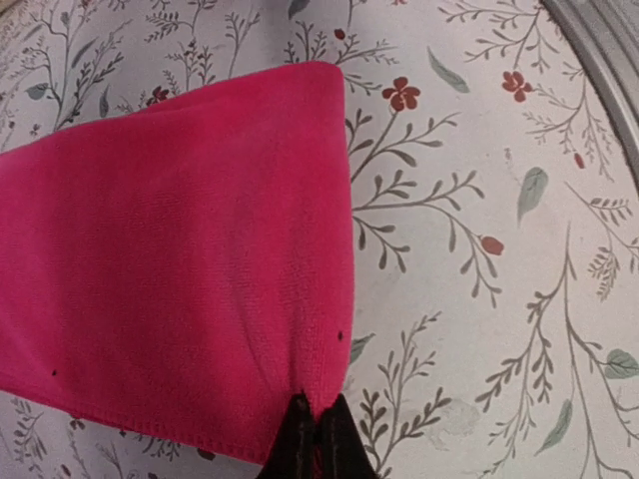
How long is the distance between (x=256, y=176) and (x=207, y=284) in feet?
0.142

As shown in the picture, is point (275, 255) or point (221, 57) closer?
point (275, 255)

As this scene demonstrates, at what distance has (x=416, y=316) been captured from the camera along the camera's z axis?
0.409 ft

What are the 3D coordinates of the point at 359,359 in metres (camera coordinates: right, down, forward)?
(0.016, 0.048, 0.123)

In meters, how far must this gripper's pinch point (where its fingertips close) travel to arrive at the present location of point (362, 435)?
0.040

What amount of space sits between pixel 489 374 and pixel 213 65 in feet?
0.635

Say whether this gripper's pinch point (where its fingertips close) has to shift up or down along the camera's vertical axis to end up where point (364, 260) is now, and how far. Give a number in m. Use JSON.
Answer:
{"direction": "up", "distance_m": 0.042}

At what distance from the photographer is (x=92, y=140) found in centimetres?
13.5

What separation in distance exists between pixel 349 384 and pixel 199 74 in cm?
16.2

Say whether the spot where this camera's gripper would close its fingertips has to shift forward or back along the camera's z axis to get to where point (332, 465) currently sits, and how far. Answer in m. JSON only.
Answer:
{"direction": "back", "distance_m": 0.035}

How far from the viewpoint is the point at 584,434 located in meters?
0.105

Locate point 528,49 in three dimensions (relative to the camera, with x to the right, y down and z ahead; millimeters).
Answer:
(118, -103, 145)

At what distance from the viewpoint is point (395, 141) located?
0.139 meters

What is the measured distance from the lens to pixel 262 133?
0.127m

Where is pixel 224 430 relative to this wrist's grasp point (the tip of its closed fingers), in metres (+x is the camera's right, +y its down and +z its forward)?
(-0.034, 0.020, 0.014)

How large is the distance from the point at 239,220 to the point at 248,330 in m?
0.039

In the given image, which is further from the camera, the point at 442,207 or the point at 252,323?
the point at 442,207

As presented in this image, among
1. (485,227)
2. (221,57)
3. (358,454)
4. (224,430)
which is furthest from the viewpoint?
(221,57)

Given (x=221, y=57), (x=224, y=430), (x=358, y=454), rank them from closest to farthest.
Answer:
1. (x=358, y=454)
2. (x=224, y=430)
3. (x=221, y=57)

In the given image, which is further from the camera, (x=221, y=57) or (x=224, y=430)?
(x=221, y=57)

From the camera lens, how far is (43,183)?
0.441ft

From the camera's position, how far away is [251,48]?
0.157 metres

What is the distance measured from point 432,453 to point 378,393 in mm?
36

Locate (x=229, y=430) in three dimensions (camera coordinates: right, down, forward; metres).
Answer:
(-0.032, 0.071, 0.107)

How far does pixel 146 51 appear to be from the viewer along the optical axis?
0.541 ft

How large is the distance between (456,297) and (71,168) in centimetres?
18.3

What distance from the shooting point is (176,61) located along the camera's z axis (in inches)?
6.30
